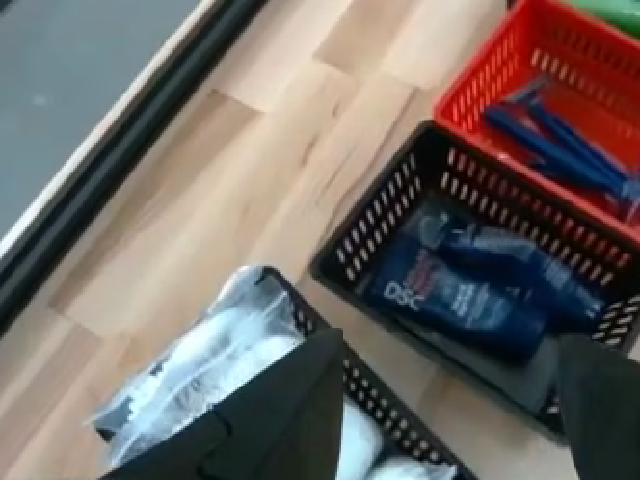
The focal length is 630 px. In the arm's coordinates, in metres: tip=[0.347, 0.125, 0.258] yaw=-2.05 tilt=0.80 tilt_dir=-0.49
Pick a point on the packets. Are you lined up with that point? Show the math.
Packets: at (230, 359)
Spot straight below the gripper: (413, 474)
Error right in the picture ≈ -0.084 m
Error up in the picture ≈ 0.050 m
Picture right, in the arm's axes = (cos(yaw), sin(yaw)) = (cos(-2.05), sin(-2.05)) = (-0.461, -0.887)
Picture up, in the arm's axes = (-sin(yaw), cos(yaw)) = (0.887, -0.461)
Move = error right × picture right + error up × picture up = -0.084 × (-0.461, -0.887) + 0.050 × (0.887, -0.461) = (0.083, 0.051) m
New position = tip + move = (0.347, 0.125) + (0.083, 0.051) = (0.430, 0.176) m
Distance to move = √(0.083² + 0.051²) = 0.097 m
Lined up (within 0.02 m)? 0.097 ≥ 0.02, so no
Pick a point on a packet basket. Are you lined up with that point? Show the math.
Packet basket: at (448, 455)
Spot straight below the gripper: (413, 474)
Error right in the picture ≈ 0.016 m
Error up in the picture ≈ 0.010 m
Picture right, in the arm's axes = (cos(yaw), sin(yaw)) = (cos(-2.05), sin(-2.05)) = (-0.461, -0.887)
Picture up, in the arm's axes = (-sin(yaw), cos(yaw)) = (0.887, -0.461)
Move = error right × picture right + error up × picture up = 0.016 × (-0.461, -0.887) + 0.010 × (0.887, -0.461) = (0.001, -0.019) m
New position = tip + move = (0.347, 0.125) + (0.001, -0.019) = (0.348, 0.106) m
Distance to move = √(0.001² + (-0.019)²) = 0.019 m
Lined up (within 0.02 m)? 0.019 < 0.02, so yes
